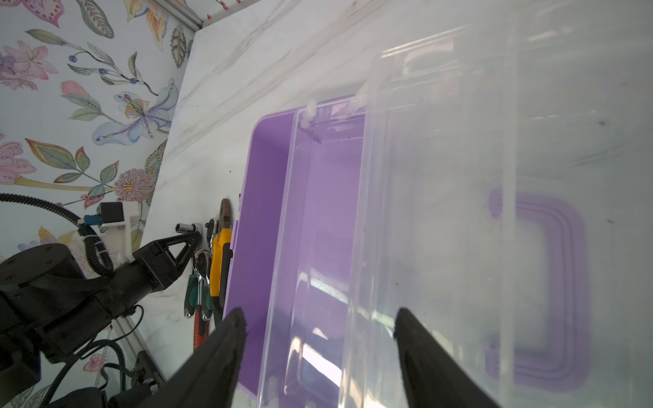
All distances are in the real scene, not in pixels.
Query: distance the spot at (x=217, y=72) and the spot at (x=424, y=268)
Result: 53.8cm.
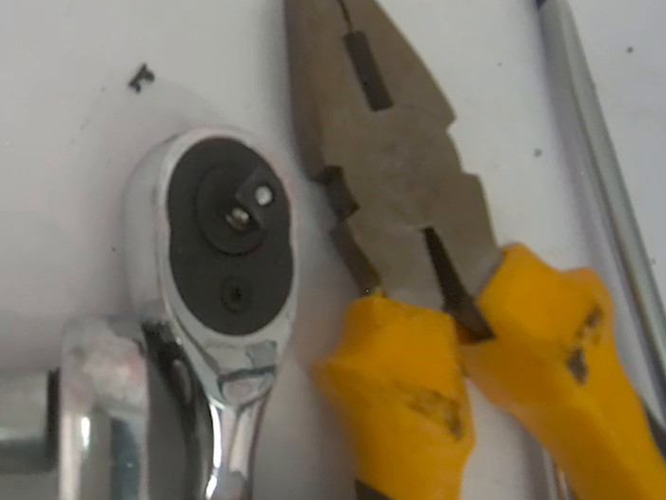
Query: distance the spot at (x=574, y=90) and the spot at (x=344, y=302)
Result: 6.4cm.
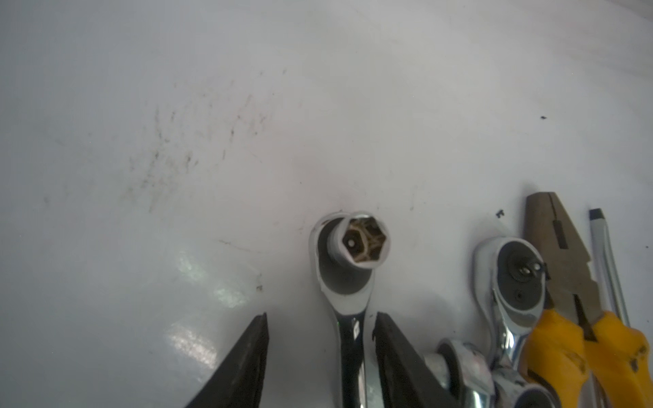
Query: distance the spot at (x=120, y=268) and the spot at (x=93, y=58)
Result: 9.0cm.
